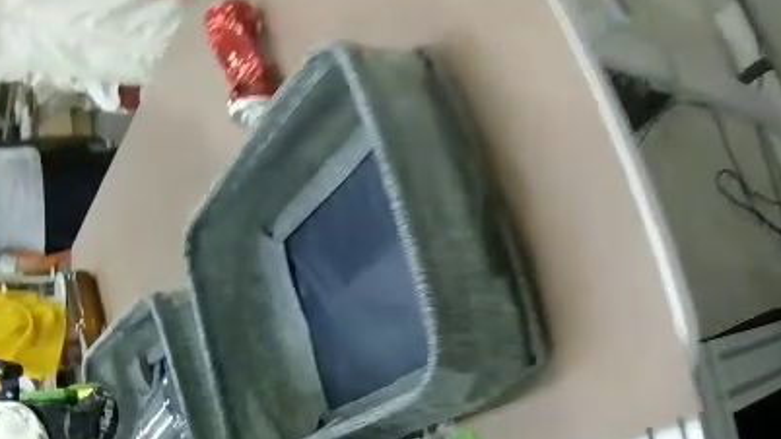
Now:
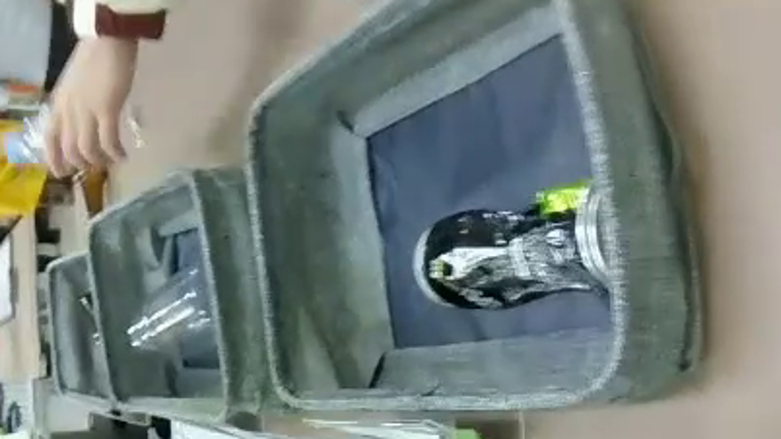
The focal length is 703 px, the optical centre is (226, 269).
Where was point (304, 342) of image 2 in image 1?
[253, 420]
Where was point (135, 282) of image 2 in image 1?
[131, 407]
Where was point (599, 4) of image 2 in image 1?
[400, 87]
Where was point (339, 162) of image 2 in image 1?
[266, 266]
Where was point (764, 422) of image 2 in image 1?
[609, 389]
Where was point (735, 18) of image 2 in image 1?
[518, 66]
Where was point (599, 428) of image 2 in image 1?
[488, 434]
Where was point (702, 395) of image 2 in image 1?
[556, 381]
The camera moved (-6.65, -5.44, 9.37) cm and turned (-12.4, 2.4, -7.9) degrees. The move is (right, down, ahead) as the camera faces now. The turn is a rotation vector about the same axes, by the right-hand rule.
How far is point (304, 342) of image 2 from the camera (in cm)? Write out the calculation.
In image 1: (253, 420)
Lens distortion: small
Without the rotation = (253, 420) rotated by (12.4, -2.4, 7.9) degrees = (213, 266)
Shift in x = 213 - 304 = -91 px
Pixels from centre = 213 - 226 = -13 px
Depth = (focal length × move right - pixels from centre × move ahead) / shift = (703 × (-6.65) - (-13) × 9.37) / (-91) = (-4674.95 - (-121.81)) / (-91) = -4553.14 / (-91) = 50.0 cm
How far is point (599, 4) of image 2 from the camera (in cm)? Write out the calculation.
In image 1: (400, 87)
Lens distortion: too large to triangulate
Estimated depth ≈ 27.2 cm
